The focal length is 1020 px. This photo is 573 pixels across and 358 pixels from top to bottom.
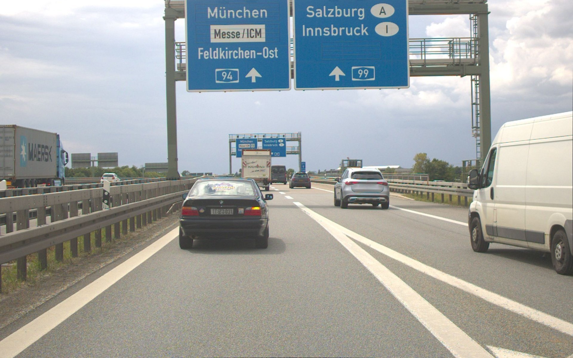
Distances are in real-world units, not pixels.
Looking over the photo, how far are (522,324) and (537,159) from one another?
21.9 feet

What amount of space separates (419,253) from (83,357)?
36.0ft

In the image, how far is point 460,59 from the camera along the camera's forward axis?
47.3 meters

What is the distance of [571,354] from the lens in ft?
28.2

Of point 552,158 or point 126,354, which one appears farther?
point 552,158

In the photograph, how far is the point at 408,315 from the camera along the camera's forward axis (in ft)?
35.0

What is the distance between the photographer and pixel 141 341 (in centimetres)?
895

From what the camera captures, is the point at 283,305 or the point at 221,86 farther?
the point at 221,86

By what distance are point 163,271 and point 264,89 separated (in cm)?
3218

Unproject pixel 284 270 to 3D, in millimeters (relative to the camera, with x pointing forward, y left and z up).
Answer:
(15176, 4, -1405)

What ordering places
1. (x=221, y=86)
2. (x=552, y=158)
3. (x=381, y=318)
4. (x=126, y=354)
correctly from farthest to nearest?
1. (x=221, y=86)
2. (x=552, y=158)
3. (x=381, y=318)
4. (x=126, y=354)

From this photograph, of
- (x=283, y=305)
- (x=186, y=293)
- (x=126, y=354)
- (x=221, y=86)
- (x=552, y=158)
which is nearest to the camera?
(x=126, y=354)

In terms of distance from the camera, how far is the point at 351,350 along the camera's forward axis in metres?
8.51

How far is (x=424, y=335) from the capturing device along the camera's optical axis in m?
9.35

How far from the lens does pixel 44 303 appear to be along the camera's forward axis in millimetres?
11616

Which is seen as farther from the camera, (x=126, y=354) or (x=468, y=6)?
(x=468, y=6)

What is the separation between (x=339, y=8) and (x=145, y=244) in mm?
27411

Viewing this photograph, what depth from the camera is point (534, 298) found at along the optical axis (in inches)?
481

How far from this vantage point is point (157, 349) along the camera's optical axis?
338 inches

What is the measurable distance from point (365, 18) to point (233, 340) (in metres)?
39.1

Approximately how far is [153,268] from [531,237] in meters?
6.07

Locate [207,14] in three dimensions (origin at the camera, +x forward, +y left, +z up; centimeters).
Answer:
(4655, 350, 727)

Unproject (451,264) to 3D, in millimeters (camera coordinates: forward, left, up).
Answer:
(16439, -2682, -1425)
